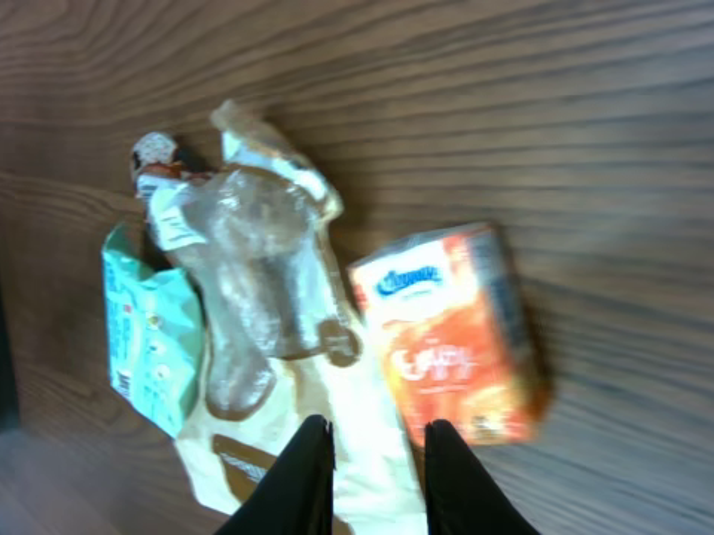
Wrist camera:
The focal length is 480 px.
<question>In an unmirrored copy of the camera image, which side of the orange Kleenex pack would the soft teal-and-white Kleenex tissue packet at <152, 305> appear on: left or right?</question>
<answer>left</answer>
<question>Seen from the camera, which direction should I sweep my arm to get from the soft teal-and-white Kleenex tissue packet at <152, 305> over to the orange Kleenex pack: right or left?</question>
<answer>right</answer>
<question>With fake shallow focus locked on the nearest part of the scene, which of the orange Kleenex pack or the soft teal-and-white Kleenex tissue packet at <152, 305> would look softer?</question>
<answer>the soft teal-and-white Kleenex tissue packet</answer>
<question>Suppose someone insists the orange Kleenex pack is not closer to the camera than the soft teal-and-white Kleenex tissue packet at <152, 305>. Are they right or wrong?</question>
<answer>wrong</answer>
